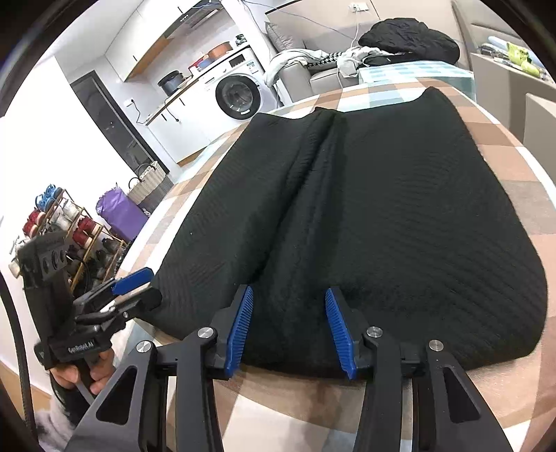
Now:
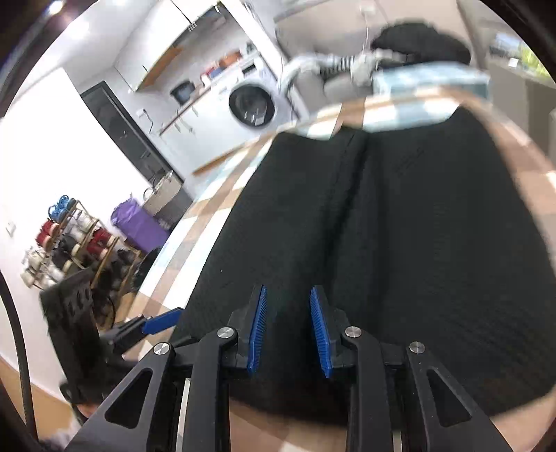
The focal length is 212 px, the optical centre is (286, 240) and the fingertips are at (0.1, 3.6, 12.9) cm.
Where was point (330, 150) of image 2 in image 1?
[297, 125]
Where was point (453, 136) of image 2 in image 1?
[419, 113]
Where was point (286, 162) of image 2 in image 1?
[258, 138]
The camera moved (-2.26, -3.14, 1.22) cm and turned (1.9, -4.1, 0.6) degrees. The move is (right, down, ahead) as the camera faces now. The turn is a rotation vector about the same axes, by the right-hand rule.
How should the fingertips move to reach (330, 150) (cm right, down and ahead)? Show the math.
Same point in image 1: (297, 125)
Lens distortion: too large to triangulate
Depth by eye ~ 26.1 cm
Right of the camera ~ 5.9 cm
Down from the camera ~ -12.1 cm
Offset = (right, down, depth) - fingertips = (5.9, -12.1, 26.1) - (0.1, 3.6, 12.9) = (5.8, -15.7, 13.2) cm
Would closing now pinch that exact spot? no
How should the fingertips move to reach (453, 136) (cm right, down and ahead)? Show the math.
Same point in image 1: (419, 113)
Lens distortion: too large to triangulate
Depth by eye ~ 16.4 cm
Right of the camera ~ 19.3 cm
Down from the camera ~ -11.9 cm
Offset = (right, down, depth) - fingertips = (19.3, -11.9, 16.4) - (0.1, 3.6, 12.9) = (19.2, -15.5, 3.5) cm
Would closing now pinch that exact spot? no
